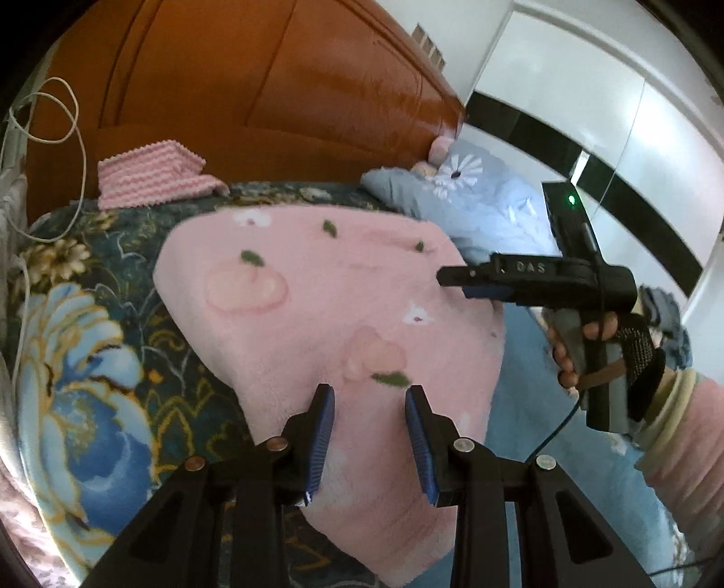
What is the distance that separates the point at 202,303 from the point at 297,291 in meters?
0.05

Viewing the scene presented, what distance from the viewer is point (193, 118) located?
11.93 inches

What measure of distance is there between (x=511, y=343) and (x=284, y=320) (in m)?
0.31

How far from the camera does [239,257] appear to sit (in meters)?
0.15

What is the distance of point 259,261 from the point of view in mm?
155

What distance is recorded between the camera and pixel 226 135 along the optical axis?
0.38 m

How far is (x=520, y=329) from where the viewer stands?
389 millimetres

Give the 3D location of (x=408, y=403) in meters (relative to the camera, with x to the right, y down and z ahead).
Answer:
(0.017, 0.035, 0.110)

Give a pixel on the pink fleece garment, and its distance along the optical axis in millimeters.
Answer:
(316, 316), 145 millimeters

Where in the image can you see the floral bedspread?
(91, 362)

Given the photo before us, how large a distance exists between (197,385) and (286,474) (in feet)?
0.35

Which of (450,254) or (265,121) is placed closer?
(450,254)

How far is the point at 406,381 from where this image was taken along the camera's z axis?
13.5cm

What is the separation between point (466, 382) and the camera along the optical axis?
6.08 inches

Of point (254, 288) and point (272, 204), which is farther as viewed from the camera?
point (272, 204)

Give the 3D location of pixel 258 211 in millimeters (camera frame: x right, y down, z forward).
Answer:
(-82, -81, 190)

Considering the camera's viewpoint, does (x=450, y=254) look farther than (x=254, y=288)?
Yes

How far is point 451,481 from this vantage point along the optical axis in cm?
6.5

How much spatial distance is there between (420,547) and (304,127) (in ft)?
2.24
